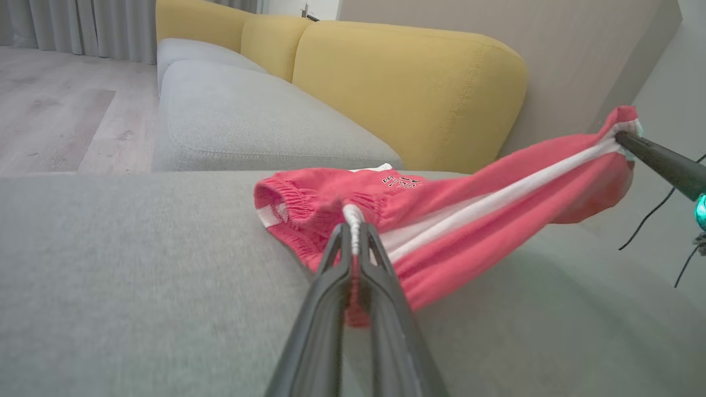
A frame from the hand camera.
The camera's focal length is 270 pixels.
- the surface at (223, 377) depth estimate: 0.127 meters.
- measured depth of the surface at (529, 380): 0.174 meters.
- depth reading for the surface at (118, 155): 1.000 meters.
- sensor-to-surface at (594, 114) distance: 0.680 meters.
